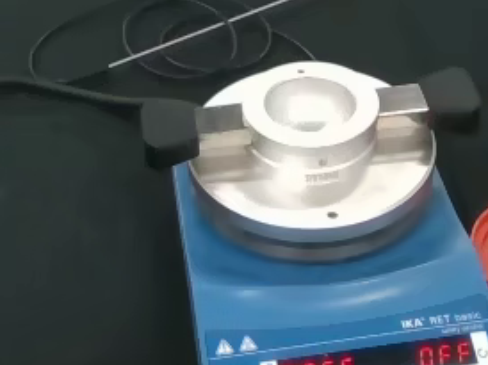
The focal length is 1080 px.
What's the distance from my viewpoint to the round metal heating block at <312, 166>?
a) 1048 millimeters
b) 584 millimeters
b
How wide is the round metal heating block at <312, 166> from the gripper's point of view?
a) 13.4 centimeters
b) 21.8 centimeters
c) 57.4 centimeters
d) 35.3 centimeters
a
